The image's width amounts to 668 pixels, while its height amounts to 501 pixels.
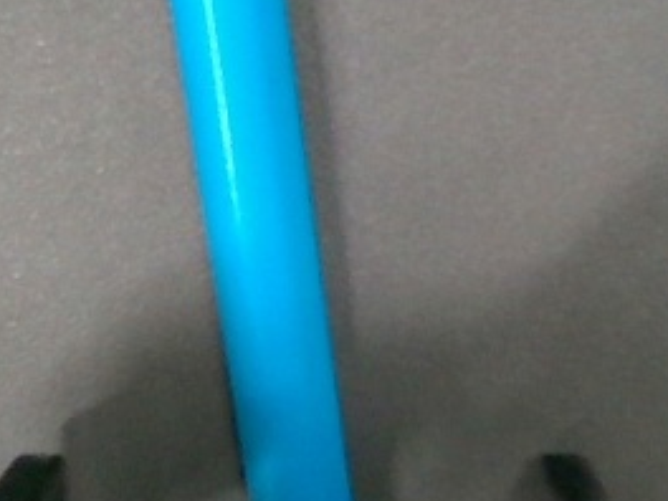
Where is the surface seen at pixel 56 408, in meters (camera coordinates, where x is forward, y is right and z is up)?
(0.156, -0.043, -0.024)

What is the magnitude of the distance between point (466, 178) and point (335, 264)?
0.023 meters

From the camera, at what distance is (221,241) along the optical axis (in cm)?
13.6

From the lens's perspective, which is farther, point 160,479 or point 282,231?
point 160,479

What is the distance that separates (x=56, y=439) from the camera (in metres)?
0.157

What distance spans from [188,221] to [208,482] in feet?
0.138

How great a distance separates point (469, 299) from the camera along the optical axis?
0.148 m

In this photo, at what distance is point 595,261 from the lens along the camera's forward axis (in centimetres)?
14.6

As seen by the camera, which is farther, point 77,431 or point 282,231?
point 77,431

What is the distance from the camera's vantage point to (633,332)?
0.487 feet

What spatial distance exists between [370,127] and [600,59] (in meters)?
0.034

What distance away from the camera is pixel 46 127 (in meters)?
0.144

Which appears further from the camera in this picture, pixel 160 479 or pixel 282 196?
pixel 160 479

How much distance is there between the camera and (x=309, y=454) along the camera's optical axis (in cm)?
14.4

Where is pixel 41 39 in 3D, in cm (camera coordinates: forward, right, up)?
(14.0, -4.2, 3.1)

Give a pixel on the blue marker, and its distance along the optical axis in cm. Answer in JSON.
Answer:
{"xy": [259, 307], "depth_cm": 13.7}

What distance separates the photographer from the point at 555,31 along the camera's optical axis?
13.7 cm

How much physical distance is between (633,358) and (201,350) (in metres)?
0.066
